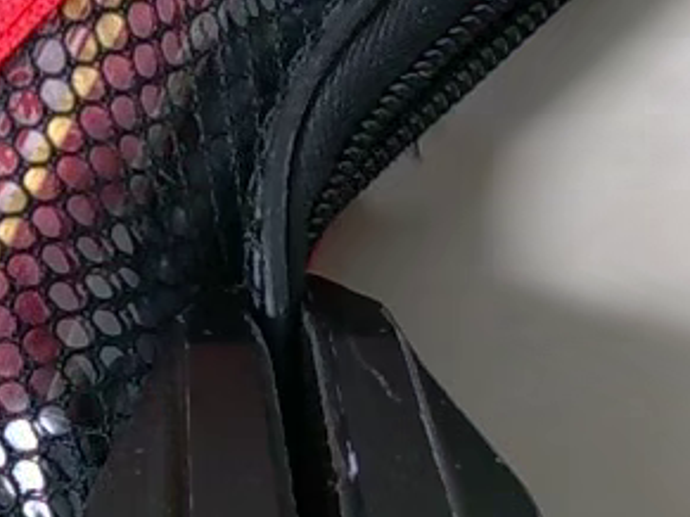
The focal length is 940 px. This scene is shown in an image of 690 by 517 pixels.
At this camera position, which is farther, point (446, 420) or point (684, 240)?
point (684, 240)

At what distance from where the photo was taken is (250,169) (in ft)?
0.307

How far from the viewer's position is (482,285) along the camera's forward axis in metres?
0.109

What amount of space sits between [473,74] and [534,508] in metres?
0.044

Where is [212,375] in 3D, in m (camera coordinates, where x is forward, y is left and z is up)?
(0.074, 0.011, -0.009)

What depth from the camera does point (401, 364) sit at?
0.255 ft

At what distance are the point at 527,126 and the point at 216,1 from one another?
37mm

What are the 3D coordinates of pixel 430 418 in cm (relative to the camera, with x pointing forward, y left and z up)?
(7.4, -0.6, -1.2)

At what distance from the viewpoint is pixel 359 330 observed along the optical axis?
8.2 cm

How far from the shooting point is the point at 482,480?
0.070 meters

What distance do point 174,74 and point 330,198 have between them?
0.022 metres

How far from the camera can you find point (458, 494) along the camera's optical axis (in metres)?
0.069

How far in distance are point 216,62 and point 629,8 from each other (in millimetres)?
44

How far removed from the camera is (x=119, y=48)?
97 mm

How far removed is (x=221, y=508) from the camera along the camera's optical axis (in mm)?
63

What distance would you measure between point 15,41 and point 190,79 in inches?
0.83

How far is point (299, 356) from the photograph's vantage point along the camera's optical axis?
0.083 meters

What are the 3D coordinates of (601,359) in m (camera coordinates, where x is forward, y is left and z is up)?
(0.105, -0.026, -0.011)
